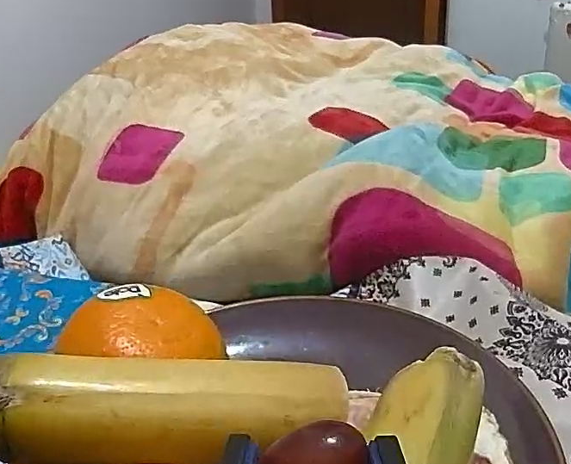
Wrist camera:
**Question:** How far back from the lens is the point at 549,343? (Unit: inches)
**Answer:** Roughly 9.9 inches from the viewpoint.

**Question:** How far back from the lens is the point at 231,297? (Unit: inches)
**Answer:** Roughly 17.6 inches from the viewpoint.

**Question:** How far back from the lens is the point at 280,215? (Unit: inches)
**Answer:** Roughly 17.2 inches from the viewpoint.

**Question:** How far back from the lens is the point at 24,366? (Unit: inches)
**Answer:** Roughly 5.1 inches from the viewpoint.

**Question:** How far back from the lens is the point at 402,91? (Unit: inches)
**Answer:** Roughly 28.7 inches from the viewpoint.

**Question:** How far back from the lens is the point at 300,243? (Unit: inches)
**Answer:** Roughly 16.6 inches from the viewpoint.

